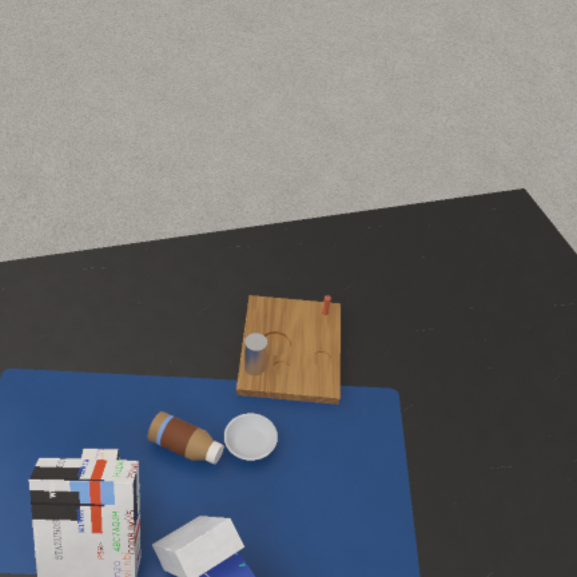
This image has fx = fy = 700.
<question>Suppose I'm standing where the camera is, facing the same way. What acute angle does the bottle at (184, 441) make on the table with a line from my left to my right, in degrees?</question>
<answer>around 24 degrees</answer>
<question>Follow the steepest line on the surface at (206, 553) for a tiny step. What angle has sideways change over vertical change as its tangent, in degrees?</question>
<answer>around 59 degrees</answer>
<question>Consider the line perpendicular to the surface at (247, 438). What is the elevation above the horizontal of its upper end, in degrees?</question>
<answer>around 90 degrees</answer>
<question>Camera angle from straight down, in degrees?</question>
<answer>around 43 degrees</answer>
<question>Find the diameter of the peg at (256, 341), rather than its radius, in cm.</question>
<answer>around 3.5cm</answer>
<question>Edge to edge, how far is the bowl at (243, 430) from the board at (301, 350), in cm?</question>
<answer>around 4.3cm</answer>
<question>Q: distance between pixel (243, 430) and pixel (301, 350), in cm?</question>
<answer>around 17.4cm</answer>
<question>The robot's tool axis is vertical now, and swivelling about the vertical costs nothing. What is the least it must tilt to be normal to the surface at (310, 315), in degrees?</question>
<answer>around 0 degrees</answer>
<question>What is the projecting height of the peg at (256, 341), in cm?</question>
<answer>around 6.5cm</answer>
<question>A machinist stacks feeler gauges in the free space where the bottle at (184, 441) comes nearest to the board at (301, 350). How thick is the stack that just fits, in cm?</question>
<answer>around 9.5cm</answer>
